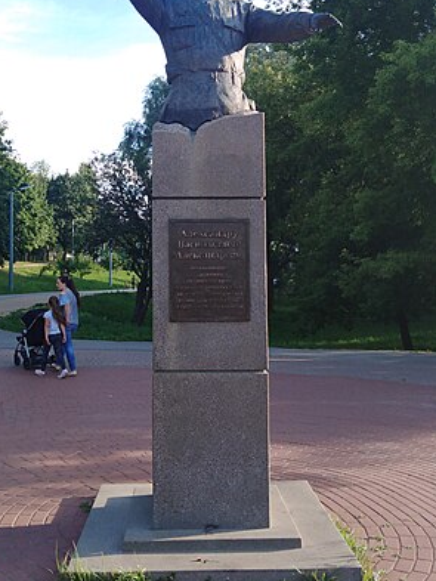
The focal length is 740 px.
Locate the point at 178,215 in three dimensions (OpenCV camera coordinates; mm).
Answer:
(-262, -496, 4804)

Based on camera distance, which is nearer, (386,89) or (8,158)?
(386,89)

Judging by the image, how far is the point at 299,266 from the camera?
97.8ft

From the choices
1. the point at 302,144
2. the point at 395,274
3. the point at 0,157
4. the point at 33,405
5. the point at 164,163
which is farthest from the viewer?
the point at 0,157

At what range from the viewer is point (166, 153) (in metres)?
4.77

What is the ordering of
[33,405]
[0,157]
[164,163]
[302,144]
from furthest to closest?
[0,157], [302,144], [33,405], [164,163]

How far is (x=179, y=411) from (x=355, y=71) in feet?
47.1

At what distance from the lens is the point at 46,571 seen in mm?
4439

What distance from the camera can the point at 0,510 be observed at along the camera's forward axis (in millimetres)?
5578

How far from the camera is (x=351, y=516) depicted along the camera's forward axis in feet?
18.0

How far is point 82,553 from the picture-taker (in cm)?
442

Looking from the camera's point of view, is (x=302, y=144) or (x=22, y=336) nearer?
(x=22, y=336)

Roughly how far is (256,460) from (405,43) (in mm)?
12487

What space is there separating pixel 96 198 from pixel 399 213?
39.8ft

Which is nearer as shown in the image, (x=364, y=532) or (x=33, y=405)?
(x=364, y=532)

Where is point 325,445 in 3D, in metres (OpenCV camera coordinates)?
(1.16, 1.66, 8.04)

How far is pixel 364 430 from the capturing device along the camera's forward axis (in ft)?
29.2

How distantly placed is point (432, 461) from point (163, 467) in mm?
3516

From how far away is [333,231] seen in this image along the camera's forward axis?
2301 cm

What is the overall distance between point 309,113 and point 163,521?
15806 mm

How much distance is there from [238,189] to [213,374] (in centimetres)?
122

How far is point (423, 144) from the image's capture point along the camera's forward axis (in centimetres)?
1777

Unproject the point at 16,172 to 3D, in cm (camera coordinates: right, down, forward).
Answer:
(-1545, -909, 5577)
